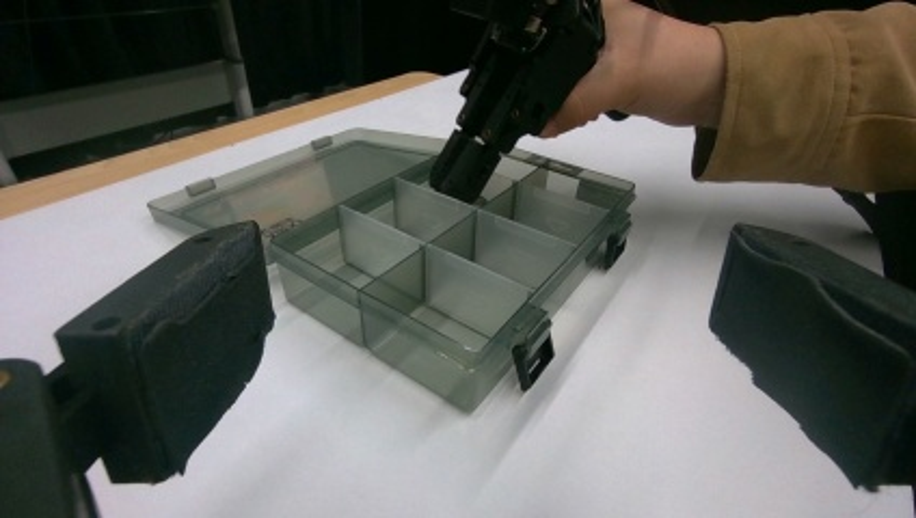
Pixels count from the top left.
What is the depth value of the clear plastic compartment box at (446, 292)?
It's 25 cm away.

